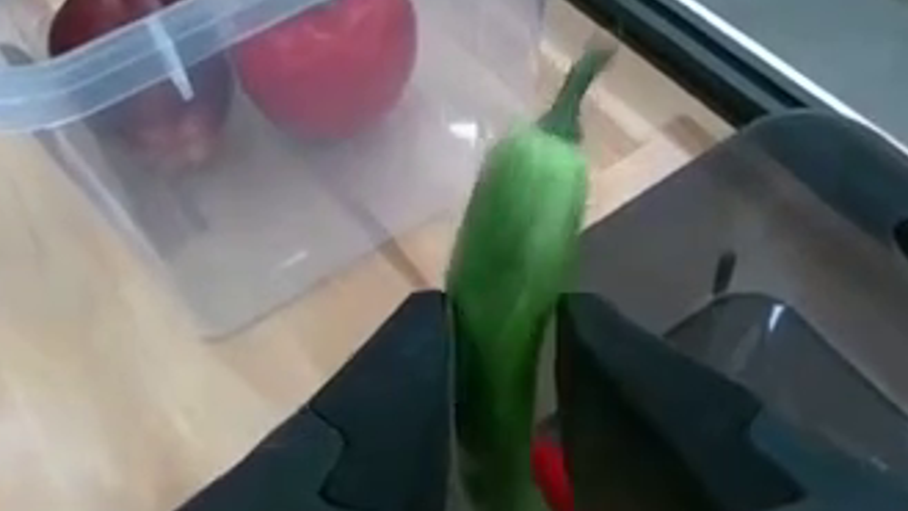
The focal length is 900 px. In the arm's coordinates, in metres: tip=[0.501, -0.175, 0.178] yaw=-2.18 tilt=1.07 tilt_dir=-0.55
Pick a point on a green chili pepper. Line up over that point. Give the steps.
Green chili pepper: at (520, 294)
Spot straight below the gripper: (523, 339)
Error right in the image ≈ 0.000 m
Error up in the image ≈ 0.004 m
Image right, in the arm's axes = (cos(yaw), sin(yaw)) = (cos(-2.18), sin(-2.18)) = (-0.572, -0.820)
Image up, in the arm's axes = (-sin(yaw), cos(yaw)) = (0.820, -0.572)
Move = error right × image right + error up × image up = 0.000 × (-0.572, -0.820) + 0.004 × (0.820, -0.572) = (0.003, -0.002) m
New position = tip + move = (0.501, -0.175) + (0.003, -0.002) = (0.504, -0.177) m
Length of the move = √(0.003² + (-0.002)²) = 0.004 m
Already lined up (within 0.02 m)? 0.004 < 0.02, so yes
